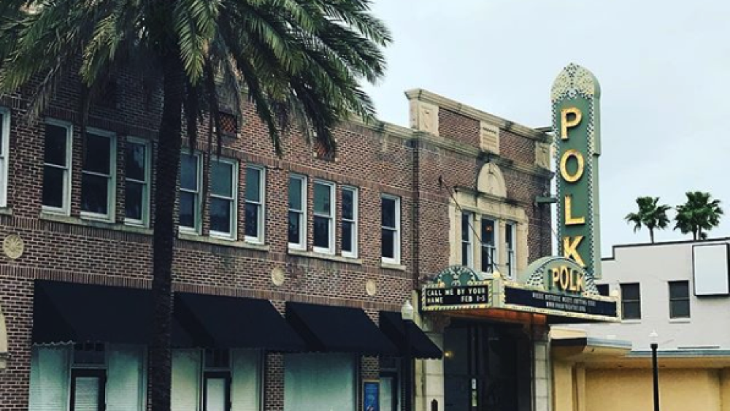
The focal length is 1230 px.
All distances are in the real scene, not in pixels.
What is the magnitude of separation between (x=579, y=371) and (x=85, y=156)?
1010 inches

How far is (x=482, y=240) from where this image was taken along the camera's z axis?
1483 inches

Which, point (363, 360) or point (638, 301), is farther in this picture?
point (638, 301)

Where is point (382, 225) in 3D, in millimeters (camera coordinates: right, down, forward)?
(473, 543, 33844)

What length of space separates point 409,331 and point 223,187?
5.92 metres

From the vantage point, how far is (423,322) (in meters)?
34.3

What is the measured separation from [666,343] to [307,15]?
3876 cm

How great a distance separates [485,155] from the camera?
37.6 m

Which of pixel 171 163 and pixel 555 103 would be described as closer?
pixel 171 163

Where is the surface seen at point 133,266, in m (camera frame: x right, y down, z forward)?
(-4.88, 1.29, 25.84)

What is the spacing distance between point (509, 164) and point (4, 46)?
20230 millimetres

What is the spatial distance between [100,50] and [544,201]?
71.6ft

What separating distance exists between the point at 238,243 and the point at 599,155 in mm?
14552

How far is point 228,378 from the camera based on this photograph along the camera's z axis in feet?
92.2

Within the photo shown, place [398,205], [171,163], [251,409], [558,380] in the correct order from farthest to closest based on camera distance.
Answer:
1. [558,380]
2. [398,205]
3. [251,409]
4. [171,163]

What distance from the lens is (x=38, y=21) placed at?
2105cm

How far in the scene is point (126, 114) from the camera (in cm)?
2622

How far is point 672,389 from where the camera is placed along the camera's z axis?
1869 inches

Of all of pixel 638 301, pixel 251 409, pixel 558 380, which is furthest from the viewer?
pixel 638 301

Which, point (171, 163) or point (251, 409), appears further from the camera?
point (251, 409)

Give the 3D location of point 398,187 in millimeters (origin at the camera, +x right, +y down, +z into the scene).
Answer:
(949, -510, 34344)

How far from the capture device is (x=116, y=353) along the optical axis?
2556 centimetres

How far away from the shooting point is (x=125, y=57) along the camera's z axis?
23391mm
